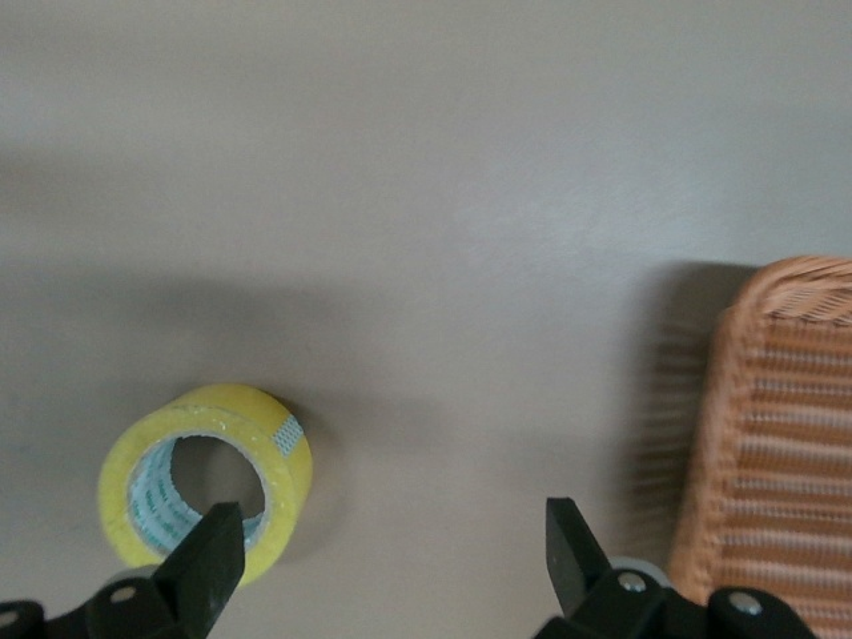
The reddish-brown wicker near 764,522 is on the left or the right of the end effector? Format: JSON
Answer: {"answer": "right"}
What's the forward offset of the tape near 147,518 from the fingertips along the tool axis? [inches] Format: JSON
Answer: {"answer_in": 4.2}
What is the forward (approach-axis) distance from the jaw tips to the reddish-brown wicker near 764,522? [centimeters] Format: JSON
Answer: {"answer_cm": 15.4}
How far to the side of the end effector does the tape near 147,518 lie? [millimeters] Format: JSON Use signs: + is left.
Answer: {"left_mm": 141}
